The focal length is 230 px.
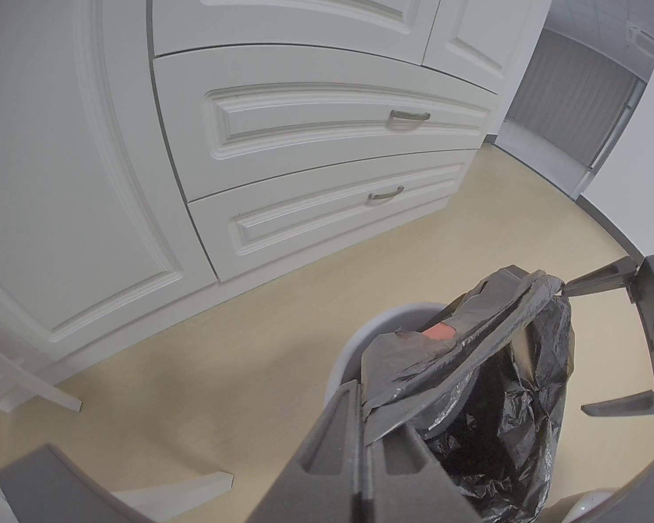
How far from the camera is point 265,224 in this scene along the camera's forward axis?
0.399 m

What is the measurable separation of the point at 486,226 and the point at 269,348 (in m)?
0.867

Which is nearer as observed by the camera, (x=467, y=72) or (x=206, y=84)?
(x=206, y=84)

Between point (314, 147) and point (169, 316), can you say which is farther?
point (169, 316)

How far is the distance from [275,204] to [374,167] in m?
0.214

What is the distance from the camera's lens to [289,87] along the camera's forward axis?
25.2 cm

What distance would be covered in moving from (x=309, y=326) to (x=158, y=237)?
0.319 m

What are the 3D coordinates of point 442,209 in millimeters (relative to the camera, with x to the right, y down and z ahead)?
(438, -203, 796)

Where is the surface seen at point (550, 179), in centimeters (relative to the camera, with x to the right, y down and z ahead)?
(200.0, -78.4, 142.3)

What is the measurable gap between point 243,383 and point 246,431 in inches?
3.38

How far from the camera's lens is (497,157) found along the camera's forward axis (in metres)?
1.450

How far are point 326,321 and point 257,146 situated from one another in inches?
13.86

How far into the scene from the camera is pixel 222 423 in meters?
0.333

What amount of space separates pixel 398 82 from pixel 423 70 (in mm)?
60

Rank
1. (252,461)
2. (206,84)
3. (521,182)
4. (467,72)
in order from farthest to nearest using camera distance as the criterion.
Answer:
(521,182), (467,72), (252,461), (206,84)

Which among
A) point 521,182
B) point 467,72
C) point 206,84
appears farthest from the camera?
point 521,182

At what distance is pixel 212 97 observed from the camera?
0.217 metres

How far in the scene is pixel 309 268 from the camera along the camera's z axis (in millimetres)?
568

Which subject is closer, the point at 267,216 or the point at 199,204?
the point at 199,204

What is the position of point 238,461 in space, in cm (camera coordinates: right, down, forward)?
(-15.9, 32.7, 29.4)

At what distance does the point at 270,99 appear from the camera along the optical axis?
9.99 inches

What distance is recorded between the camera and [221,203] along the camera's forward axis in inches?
12.70

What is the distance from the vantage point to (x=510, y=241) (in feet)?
2.360
